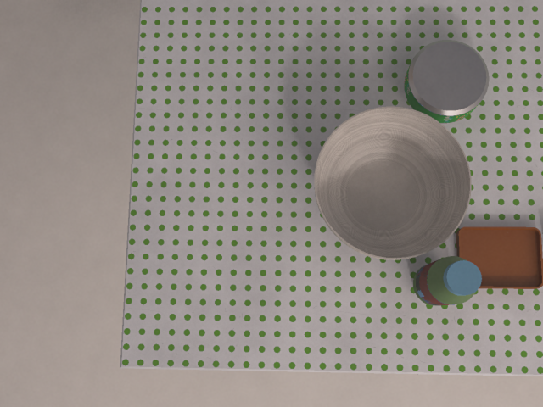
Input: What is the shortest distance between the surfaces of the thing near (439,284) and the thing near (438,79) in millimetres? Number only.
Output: 153
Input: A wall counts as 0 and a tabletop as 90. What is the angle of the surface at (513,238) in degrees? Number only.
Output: 90
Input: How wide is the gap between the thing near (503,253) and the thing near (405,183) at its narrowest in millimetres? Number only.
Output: 33
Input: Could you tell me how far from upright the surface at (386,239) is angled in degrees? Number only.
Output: 46
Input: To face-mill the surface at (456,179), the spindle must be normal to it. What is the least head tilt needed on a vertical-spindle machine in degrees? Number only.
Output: 70
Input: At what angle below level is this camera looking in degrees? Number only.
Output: 80
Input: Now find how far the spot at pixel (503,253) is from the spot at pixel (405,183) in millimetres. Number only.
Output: 125
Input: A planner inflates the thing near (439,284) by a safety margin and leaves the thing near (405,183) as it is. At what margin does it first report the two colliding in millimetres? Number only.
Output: 11
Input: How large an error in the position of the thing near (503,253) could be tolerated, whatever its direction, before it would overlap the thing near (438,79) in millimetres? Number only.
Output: 115
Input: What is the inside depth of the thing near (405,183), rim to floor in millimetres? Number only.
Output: 71
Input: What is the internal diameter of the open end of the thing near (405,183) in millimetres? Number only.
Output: 148
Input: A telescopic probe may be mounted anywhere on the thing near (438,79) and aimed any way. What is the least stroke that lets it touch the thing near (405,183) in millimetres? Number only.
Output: 32
